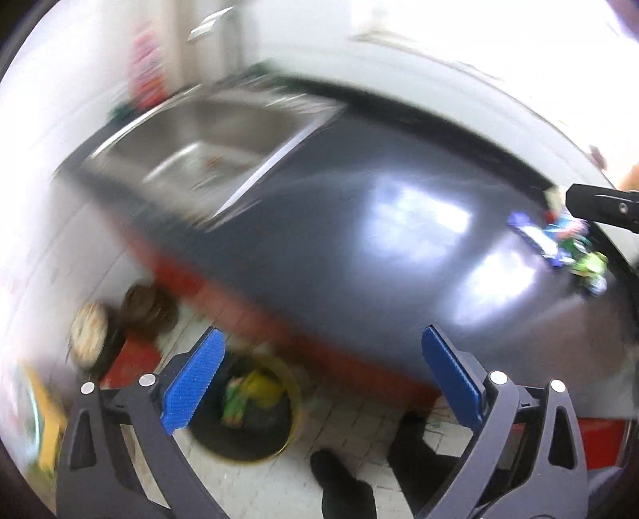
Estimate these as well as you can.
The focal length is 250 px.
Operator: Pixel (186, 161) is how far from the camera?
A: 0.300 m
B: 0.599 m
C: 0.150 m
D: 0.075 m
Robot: B
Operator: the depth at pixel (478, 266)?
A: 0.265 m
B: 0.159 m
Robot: A
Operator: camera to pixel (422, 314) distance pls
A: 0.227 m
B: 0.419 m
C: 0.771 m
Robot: A
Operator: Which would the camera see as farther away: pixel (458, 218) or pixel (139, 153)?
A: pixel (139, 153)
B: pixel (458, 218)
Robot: A
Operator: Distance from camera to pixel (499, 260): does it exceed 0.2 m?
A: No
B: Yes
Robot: B
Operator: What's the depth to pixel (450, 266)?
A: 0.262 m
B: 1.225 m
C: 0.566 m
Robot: A
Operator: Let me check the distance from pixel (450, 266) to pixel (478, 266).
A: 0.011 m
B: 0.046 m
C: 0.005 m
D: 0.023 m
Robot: B
